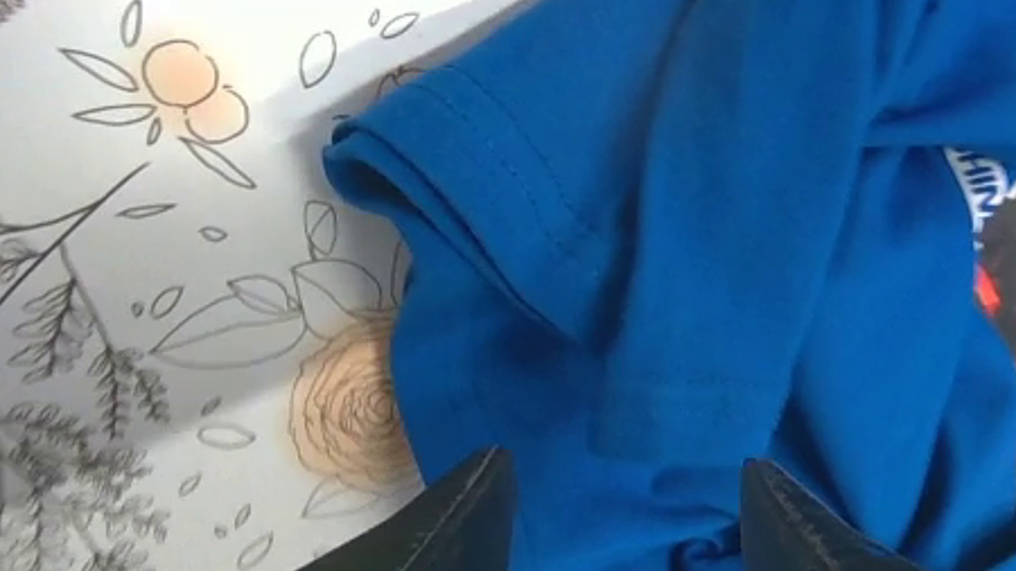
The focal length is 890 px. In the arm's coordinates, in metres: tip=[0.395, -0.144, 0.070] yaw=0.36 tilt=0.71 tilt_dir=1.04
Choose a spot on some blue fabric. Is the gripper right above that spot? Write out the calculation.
Blue fabric: pixel (676, 201)
Where the gripper would land: (504, 375)
Error right in the picture ≈ 0.024 m
Error up in the picture ≈ 0.038 m
Picture right, in the arm's axes = (cos(yaw), sin(yaw)) = (cos(0.36), sin(0.36)) = (0.936, 0.352)
Picture up, in the arm's axes = (-sin(yaw), cos(yaw)) = (-0.352, 0.936)
Move = error right × picture right + error up × picture up = 0.024 × (0.936, 0.352) + 0.038 × (-0.352, 0.936) = (0.009, 0.044) m
Target = tip + move = (0.395, -0.144) + (0.009, 0.044) = (0.404, -0.100) m
Length of the move = √(0.009² + 0.044²) = 0.045 m
Lined up (within 0.02 m)? 0.045 ≥ 0.02, so no
